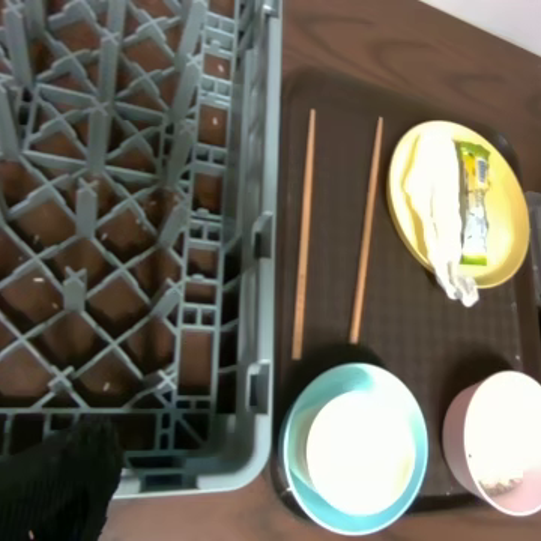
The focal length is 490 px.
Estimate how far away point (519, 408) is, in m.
0.458
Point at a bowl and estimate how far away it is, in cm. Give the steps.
Position in the image: (502, 433)
Opposite edges: (476, 385), (539, 510)
Span in the image = sqrt((539 - 476)**2 + (510 - 385)**2) = 140 px
Actual span ~ 11.9 cm
Depth = focal length * actual span / span in the image = 490 * 11.9 / 140 = 41.6 cm
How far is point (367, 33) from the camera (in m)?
0.541
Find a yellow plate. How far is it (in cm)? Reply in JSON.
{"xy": [508, 227], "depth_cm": 54.2}
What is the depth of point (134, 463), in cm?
31.3
